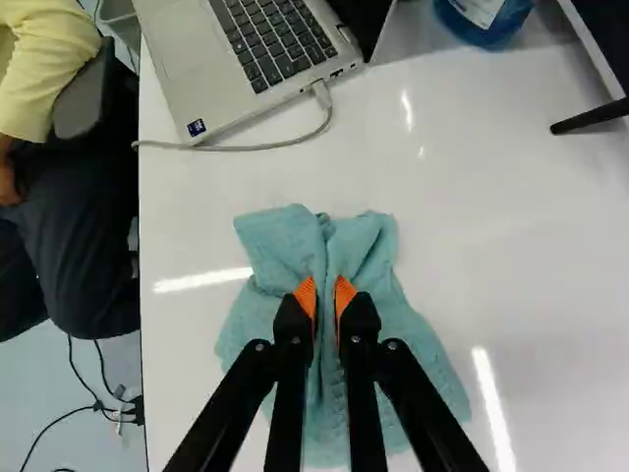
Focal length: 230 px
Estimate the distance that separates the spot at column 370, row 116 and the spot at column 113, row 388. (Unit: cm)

143.0 cm

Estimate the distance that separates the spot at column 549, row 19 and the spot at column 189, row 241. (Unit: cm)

48.7 cm

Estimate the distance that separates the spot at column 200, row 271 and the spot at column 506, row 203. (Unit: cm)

30.6 cm

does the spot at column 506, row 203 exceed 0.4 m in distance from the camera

no

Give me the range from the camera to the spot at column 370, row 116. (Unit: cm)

25.4 cm

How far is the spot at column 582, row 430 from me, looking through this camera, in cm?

18.0 cm

